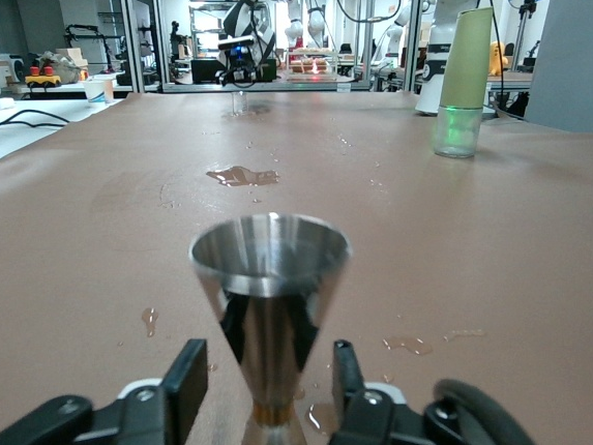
> depth from camera for pixel [525, 278]
A. 18.1 centimeters
B. 33.0 centimeters
C. 9.9 centimeters
D. 5.4 centimeters
B
> Looking at this photo, would you say pixel [479, 61] is nearer to the camera than pixel [221, 231]?
A. Yes
B. No
B
> What's the depth of pixel [533, 230] in this frame?
A. 41.8 centimeters
B. 68.7 centimeters
A
> In this picture, how far from the camera is pixel [373, 212]?
A. 46.3 centimeters
B. 22.7 centimeters
C. 94.3 centimeters
D. 11.2 centimeters
A
> What's the camera depth reading for pixel [136, 327]?
A. 26.9 centimeters
B. 14.4 centimeters
C. 50.1 centimeters
A
